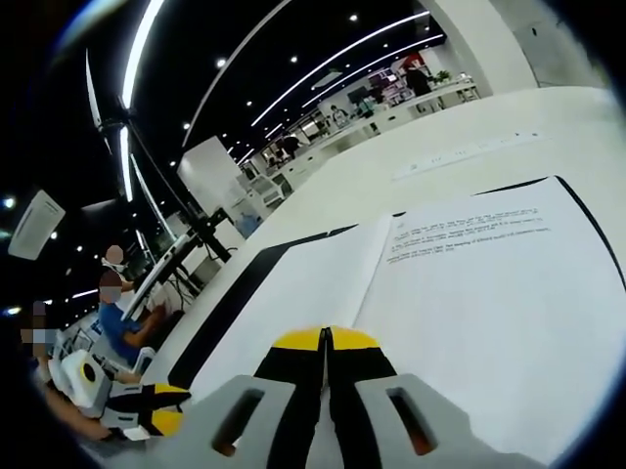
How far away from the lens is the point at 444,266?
0.119 meters

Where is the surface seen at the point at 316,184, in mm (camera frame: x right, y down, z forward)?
(-17, -176, 642)

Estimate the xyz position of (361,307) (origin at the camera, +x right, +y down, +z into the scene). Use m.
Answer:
(0.028, 0.048, 0.138)

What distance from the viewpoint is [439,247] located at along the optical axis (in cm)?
13.4

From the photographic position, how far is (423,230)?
0.161 meters

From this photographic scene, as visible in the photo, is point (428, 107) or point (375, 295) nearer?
point (375, 295)

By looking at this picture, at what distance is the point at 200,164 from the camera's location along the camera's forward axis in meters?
3.858

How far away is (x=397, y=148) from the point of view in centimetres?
46.4

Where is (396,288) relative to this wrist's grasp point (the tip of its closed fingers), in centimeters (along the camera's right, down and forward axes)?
(4.7, -2.8, 0.7)

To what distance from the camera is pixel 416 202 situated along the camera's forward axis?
0.728 feet

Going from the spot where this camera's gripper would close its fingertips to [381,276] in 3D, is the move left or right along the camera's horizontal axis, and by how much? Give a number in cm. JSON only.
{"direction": "right", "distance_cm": 4.1}

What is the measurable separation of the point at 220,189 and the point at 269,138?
7.251ft

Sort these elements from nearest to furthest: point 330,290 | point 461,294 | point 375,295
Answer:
point 461,294 → point 375,295 → point 330,290

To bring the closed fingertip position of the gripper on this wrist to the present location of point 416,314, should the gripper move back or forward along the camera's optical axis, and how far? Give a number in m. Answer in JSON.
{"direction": "back", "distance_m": 0.019}

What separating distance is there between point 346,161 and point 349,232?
0.496 m

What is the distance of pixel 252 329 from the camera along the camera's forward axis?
0.201m

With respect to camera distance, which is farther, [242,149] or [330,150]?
[242,149]

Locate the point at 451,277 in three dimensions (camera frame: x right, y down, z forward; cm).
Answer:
(8.1, 2.4, 10.9)

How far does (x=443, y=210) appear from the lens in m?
0.164

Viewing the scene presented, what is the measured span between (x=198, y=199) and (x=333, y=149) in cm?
373.1

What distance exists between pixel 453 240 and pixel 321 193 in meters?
0.400

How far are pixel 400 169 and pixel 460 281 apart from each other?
11.11 inches

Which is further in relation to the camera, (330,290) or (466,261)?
(330,290)

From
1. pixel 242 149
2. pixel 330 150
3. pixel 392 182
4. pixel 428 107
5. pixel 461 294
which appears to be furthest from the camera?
pixel 242 149

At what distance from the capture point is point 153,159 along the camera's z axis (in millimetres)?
422

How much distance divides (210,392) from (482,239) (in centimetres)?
27.5

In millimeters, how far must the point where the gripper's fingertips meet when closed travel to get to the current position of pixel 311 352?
47
